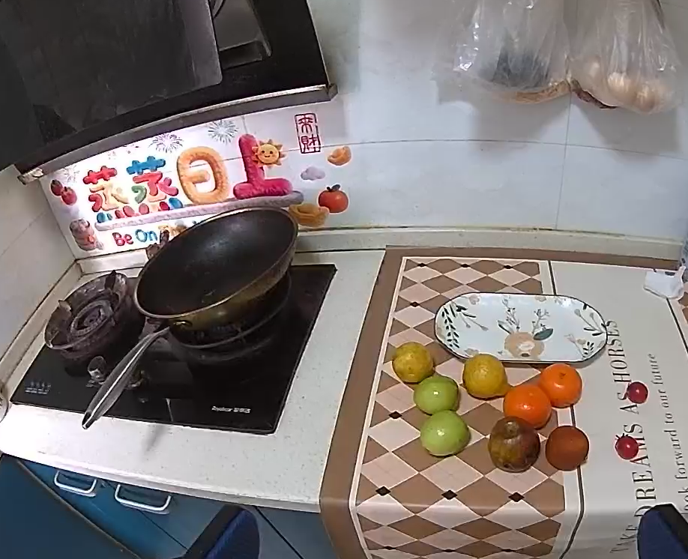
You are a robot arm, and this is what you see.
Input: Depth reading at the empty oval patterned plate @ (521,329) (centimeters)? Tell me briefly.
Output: Roughly 70.2 centimetres from the viewpoint.
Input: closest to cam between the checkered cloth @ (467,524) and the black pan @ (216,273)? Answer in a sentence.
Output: It looks like the checkered cloth is nearer.
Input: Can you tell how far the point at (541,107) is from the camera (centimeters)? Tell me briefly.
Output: 72.1 centimetres, roughly.
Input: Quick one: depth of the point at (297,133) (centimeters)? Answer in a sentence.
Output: I'd say 86.5 centimetres.
